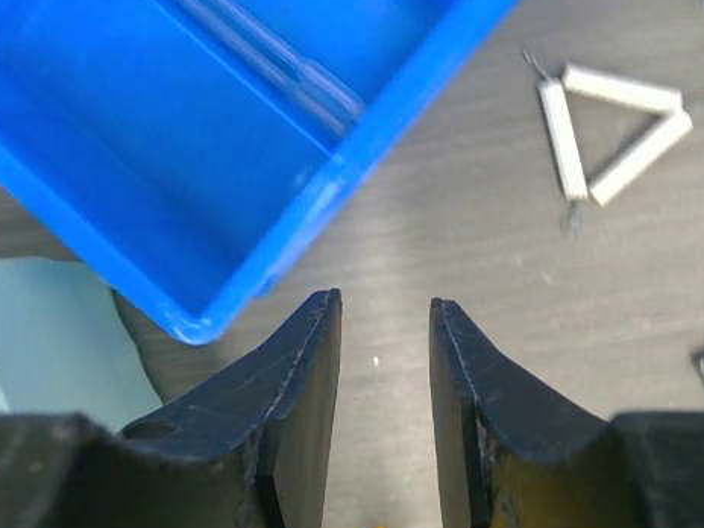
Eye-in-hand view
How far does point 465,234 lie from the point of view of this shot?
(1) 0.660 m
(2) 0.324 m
2

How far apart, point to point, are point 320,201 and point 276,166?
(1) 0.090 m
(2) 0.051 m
1

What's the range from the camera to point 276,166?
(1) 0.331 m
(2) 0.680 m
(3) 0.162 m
1

